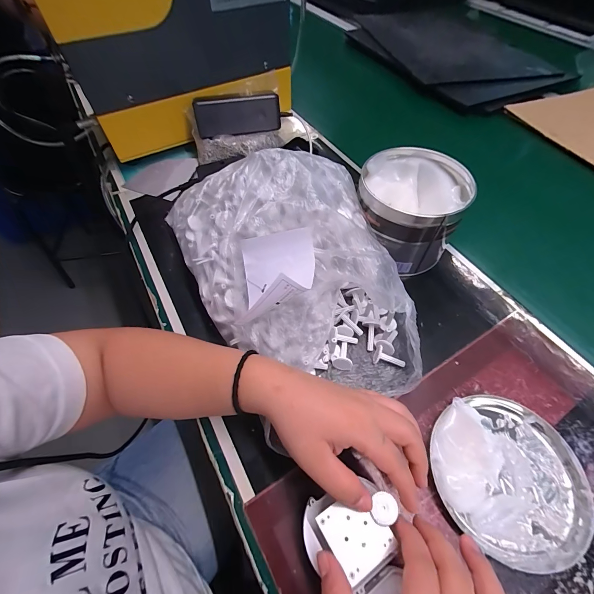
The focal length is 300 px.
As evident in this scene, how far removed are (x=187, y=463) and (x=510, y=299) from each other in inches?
18.77

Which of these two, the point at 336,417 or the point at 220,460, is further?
the point at 220,460

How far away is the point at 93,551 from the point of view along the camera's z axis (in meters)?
0.214

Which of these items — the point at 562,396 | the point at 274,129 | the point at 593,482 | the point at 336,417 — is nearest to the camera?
the point at 336,417

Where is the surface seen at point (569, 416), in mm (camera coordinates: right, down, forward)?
(270, 118, 298)

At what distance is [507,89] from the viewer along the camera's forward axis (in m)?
0.667

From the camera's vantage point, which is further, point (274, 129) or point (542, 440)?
point (274, 129)

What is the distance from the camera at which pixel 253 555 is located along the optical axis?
0.240 meters

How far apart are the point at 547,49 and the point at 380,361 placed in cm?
124.7

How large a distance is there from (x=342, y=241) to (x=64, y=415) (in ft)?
0.951

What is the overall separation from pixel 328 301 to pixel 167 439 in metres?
0.317

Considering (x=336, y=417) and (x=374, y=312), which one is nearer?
(x=336, y=417)

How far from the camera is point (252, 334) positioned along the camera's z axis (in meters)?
0.306

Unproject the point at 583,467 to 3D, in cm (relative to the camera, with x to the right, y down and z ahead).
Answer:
(26.0, 15.5, 27.3)

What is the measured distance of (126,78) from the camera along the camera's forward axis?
650 millimetres

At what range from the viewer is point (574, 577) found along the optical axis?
0.232 m

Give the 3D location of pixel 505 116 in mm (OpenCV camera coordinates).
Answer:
(441, -383, 636)

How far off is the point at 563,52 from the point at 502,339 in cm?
113.8

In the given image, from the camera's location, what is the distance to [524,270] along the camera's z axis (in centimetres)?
71.8

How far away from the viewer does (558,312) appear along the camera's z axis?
73.8 cm

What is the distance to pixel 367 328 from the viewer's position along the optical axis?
0.344 metres

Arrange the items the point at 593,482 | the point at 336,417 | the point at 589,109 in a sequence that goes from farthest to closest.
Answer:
the point at 589,109, the point at 593,482, the point at 336,417

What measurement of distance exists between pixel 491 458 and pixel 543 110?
30.00 inches
